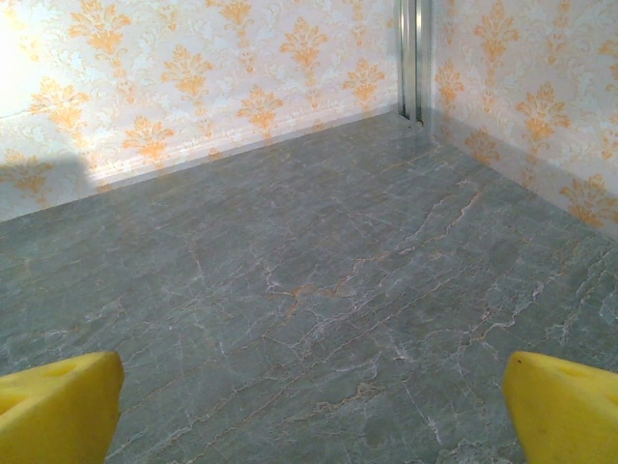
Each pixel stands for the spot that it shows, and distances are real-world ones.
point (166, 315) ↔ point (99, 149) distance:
28.6 cm
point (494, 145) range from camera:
42.1 cm
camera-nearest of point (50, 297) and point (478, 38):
point (50, 297)
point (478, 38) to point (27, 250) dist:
50.0 cm
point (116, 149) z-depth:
45.1 cm
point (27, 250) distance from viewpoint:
35.9 cm
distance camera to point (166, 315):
25.9 cm
